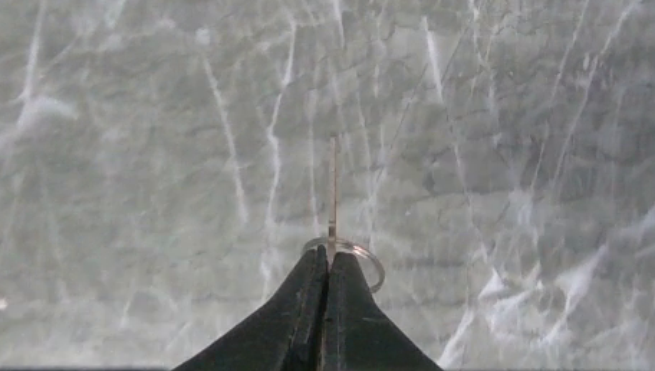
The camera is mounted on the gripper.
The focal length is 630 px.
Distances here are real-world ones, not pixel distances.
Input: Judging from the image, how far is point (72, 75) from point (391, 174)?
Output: approx. 11.9 centimeters
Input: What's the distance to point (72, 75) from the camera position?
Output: approx. 22.5 centimeters
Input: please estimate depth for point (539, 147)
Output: approx. 19.2 centimeters
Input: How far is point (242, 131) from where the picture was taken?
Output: approx. 21.3 centimeters
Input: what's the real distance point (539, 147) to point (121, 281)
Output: approx. 15.1 centimeters
